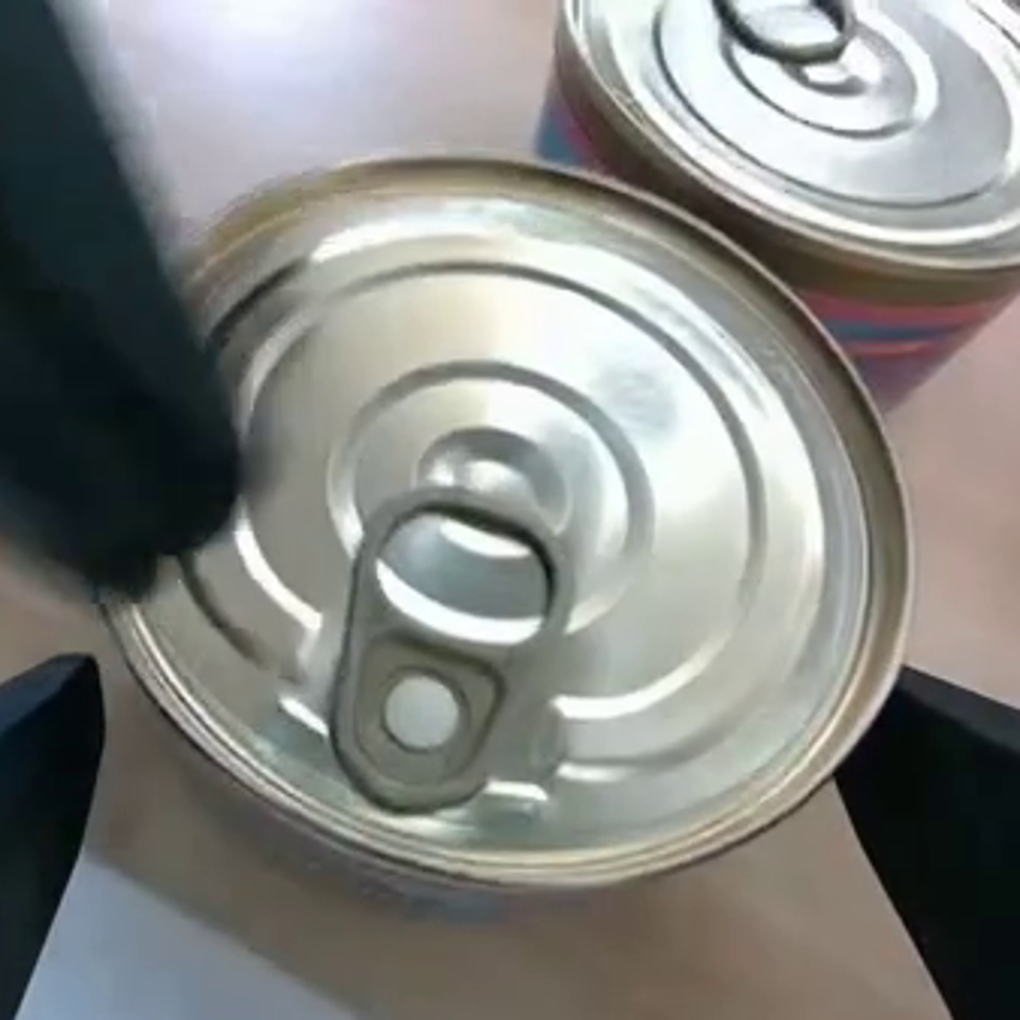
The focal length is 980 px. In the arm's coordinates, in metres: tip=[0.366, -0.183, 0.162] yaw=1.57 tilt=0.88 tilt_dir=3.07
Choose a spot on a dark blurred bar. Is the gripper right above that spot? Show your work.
Dark blurred bar: at (7, 363)
Spot straight below the gripper: (485, 707)
Error right in the picture ≈ -0.036 m
Error up in the picture ≈ -0.005 m, ignoring height (the point only appears above the landing spot because of the viewpoint)
Picture right, in the arm's axes = (cos(yaw), sin(yaw)) = (cos(1.57), sin(1.57)) = (0.001, 1.000)
Picture up, in the arm's axes = (-sin(yaw), cos(yaw)) = (-1.000, 0.001)
Move = error right · picture right + error up · picture up = -0.036 · (0.001, 1.000) + (-0.005) · (-1.000, 0.001) = (0.005, -0.036) m
Target = tip + move = (0.366, -0.183) + (0.005, -0.036) = (0.371, -0.219) m
Length of the move = √(0.005² + (-0.036)²) = 0.036 m
Lined up (within 0.02 m)? 0.036 ≥ 0.02, so no
